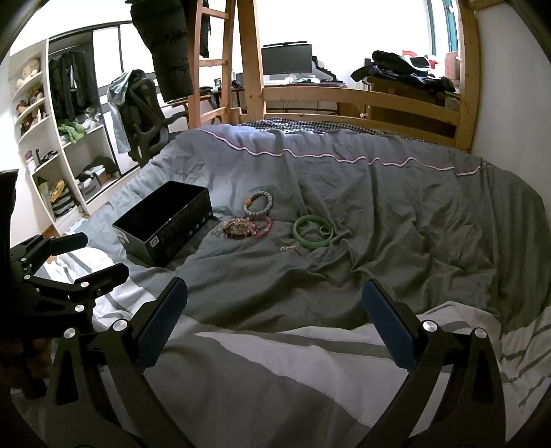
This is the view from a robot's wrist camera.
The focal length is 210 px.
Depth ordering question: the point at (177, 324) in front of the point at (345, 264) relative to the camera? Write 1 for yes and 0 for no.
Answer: 1
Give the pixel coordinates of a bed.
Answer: (396, 214)
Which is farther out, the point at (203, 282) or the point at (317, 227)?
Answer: The point at (317, 227) is further.
